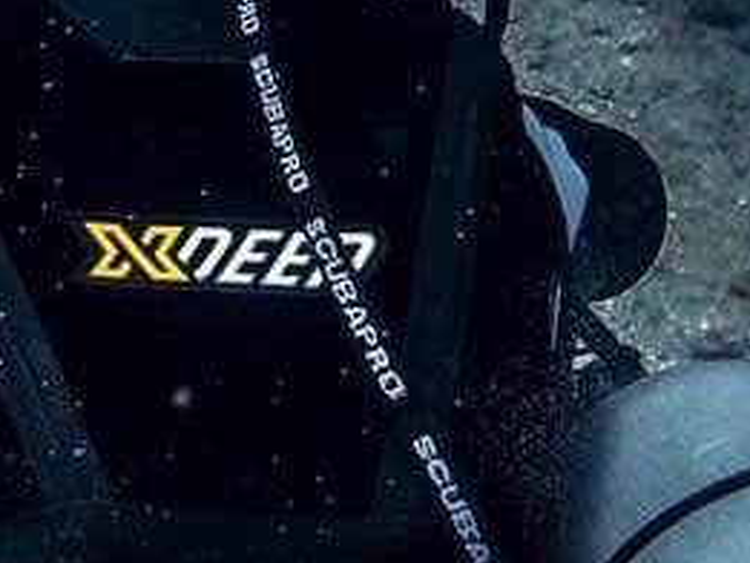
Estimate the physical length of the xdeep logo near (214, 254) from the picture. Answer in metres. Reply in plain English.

That's around 0.15 m.

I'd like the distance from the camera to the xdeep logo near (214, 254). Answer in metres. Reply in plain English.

It's roughly 1.32 m from the lens.

